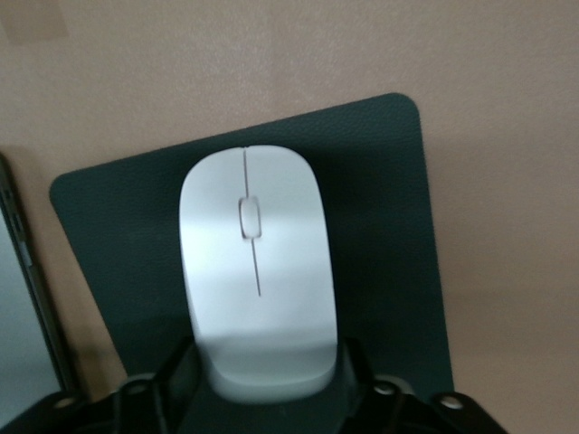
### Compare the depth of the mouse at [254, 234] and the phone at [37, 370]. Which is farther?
It would be the phone.

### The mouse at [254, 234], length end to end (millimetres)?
Around 105 mm long.

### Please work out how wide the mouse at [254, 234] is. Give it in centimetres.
Approximately 5.7 cm.

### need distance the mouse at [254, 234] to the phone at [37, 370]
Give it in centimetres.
Roughly 13.0 cm.

